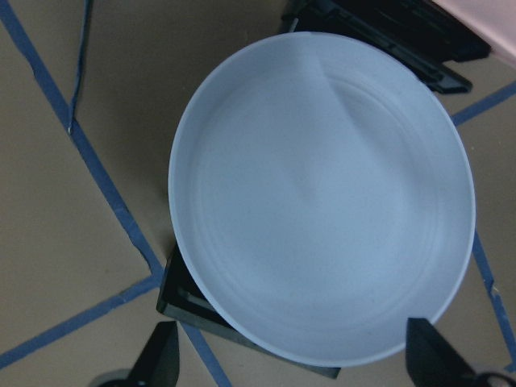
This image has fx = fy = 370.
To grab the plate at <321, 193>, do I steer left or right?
Right

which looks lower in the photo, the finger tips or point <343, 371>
Point <343, 371>

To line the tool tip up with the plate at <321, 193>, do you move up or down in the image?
Up

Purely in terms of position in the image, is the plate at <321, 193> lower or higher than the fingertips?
Higher

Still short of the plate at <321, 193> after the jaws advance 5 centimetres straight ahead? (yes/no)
Yes

